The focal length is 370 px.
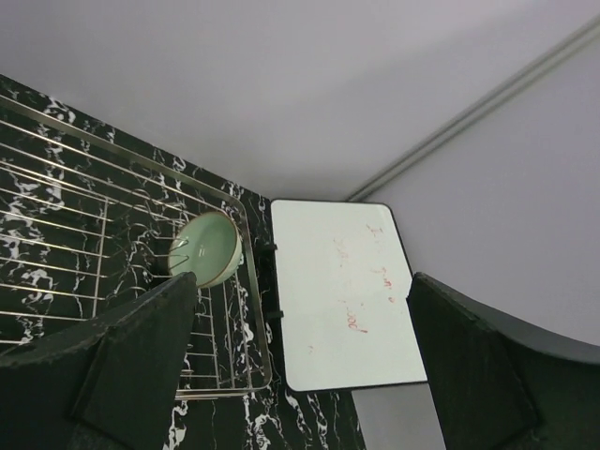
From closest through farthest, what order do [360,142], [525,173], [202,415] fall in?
[202,415] < [525,173] < [360,142]

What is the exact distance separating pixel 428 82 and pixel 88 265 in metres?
0.663

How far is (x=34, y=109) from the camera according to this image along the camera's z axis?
0.546 m

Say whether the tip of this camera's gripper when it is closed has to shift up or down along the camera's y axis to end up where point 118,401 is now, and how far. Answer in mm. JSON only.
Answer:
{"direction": "down", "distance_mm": 22}

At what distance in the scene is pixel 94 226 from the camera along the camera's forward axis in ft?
1.703

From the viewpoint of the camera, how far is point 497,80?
0.734 metres

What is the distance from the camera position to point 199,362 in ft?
1.735

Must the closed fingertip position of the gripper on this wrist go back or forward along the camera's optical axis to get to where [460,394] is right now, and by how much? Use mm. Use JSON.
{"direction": "back", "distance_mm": 51}

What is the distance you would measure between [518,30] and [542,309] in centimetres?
49.2

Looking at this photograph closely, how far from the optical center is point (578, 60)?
2.221 ft

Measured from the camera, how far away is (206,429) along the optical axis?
1.590 ft

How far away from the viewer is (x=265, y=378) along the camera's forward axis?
0.603 m

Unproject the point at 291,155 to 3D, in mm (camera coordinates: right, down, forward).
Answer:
(-27, -161, 800)

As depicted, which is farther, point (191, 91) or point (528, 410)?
point (191, 91)

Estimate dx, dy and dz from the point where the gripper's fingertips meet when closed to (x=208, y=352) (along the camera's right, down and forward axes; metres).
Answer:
(-0.141, 0.165, 0.400)

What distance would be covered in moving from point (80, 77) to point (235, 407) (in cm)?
55.9

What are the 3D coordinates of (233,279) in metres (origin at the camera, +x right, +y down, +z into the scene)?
(-0.127, 0.093, 0.670)

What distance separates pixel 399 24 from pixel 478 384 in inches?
25.33

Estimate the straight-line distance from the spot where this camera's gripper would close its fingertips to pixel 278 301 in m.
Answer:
0.548

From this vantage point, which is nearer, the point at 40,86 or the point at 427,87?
the point at 40,86

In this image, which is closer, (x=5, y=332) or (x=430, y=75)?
(x=5, y=332)

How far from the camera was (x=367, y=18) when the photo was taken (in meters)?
0.580

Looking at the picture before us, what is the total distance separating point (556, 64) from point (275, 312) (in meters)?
0.714

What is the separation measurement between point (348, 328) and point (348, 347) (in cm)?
3.6

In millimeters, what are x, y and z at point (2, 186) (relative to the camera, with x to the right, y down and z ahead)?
(-377, -54, 454)

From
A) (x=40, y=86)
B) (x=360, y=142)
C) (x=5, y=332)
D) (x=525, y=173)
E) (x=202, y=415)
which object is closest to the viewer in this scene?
(x=5, y=332)

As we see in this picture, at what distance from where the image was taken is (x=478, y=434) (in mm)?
88
